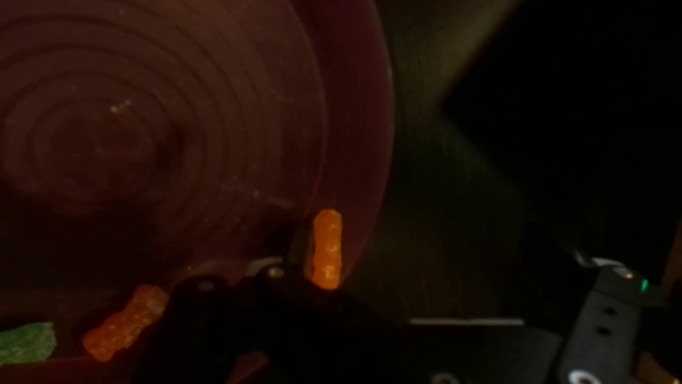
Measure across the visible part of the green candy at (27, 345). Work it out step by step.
Actual size ≈ 1.2 cm
Opposite edges: (25, 325), (29, 362)
Size in the image = √((29 − 25)² + (362 − 325)²) = 37 px
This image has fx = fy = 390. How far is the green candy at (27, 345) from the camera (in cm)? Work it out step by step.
Depth = focal length × actual size ÷ size in the image = 390 × 1.2 ÷ 37 = 12.6 cm
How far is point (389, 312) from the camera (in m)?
0.209
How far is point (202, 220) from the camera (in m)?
0.138
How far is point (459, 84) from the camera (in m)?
0.178
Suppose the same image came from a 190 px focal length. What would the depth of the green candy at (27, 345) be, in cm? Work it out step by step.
Depth = focal length × actual size ÷ size in the image = 190 × 1.2 ÷ 37 = 6.2 cm
